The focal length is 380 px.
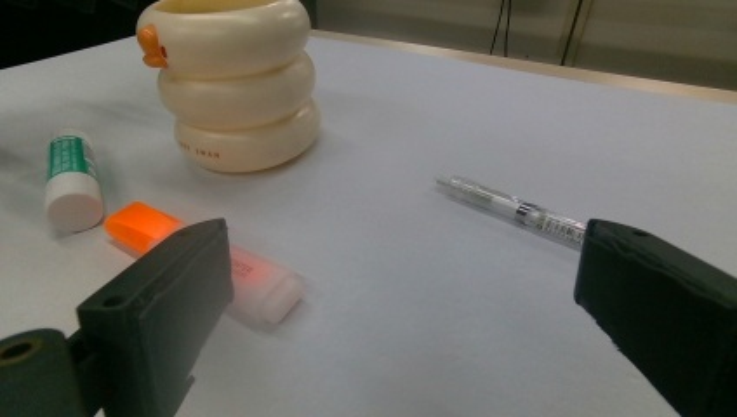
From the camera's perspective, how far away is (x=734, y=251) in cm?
18.7

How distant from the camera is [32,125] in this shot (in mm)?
325

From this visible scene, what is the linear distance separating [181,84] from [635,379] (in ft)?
0.844

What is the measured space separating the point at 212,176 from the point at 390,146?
125mm

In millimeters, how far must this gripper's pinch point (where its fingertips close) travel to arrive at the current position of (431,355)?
66

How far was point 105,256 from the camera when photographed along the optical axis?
199mm

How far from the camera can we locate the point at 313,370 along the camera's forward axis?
0.481 feet

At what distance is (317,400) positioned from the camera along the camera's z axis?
0.138 m

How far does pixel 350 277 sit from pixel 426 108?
0.195 metres

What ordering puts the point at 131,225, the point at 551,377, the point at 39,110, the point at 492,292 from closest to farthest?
the point at 551,377, the point at 492,292, the point at 131,225, the point at 39,110

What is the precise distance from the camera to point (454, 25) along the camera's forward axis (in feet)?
4.852

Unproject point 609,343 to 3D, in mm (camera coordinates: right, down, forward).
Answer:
(97, 54, 151)

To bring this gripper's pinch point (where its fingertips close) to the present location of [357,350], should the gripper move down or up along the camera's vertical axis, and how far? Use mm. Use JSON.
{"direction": "down", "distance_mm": 51}

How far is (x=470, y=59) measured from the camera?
487mm

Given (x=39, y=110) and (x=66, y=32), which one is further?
(x=66, y=32)

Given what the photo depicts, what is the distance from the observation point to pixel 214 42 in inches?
7.72

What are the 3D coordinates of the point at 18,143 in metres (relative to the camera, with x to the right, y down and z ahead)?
(-0.281, -0.052, 0.302)

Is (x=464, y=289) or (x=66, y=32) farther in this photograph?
(x=66, y=32)

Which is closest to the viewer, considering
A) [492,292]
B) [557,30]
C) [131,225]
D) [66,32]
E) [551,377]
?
[551,377]

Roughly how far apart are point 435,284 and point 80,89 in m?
0.422

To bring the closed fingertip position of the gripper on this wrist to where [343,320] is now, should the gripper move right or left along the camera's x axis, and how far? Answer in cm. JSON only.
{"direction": "left", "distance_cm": 1.9}

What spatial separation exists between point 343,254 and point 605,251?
0.431 ft

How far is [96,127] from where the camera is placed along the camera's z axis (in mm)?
318

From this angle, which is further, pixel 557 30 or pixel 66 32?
pixel 557 30

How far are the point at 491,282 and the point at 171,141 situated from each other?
0.839 ft

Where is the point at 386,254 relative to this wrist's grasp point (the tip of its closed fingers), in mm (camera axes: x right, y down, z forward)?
(1, 17, 81)

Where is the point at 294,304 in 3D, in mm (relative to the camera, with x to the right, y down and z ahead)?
(-33, 44, 171)
